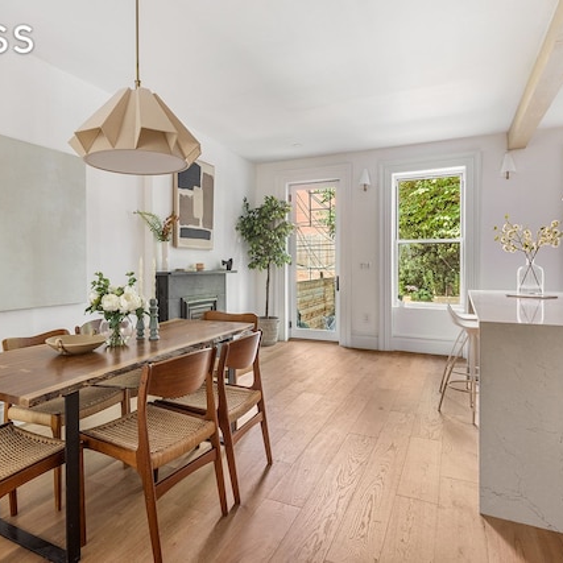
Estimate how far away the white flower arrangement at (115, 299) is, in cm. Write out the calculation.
Edges: (85, 310), (146, 310)
Physical span ≈ 30.7 cm
Apparent span = 146 − 85 = 61 px
Focal length ≈ 420 px
Depth = focal length × physical span / apparent span = 420 × 30.7 / 61 = 211.4 cm
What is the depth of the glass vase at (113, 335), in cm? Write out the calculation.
Edges: (99, 330), (133, 330)
Physical span ≈ 17.6 cm
Apparent span = 133 − 99 = 34 px
Depth = focal length × physical span / apparent span = 420 × 17.6 / 34 = 217.4 cm
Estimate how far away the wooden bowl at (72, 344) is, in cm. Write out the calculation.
Edges: (45, 343), (106, 342)
Physical span ≈ 28.8 cm
Apparent span = √((106 − 45)² + (343 − 342)²) = 61 px
Depth = focal length × physical span / apparent span = 420 × 28.8 / 61 = 198.3 cm
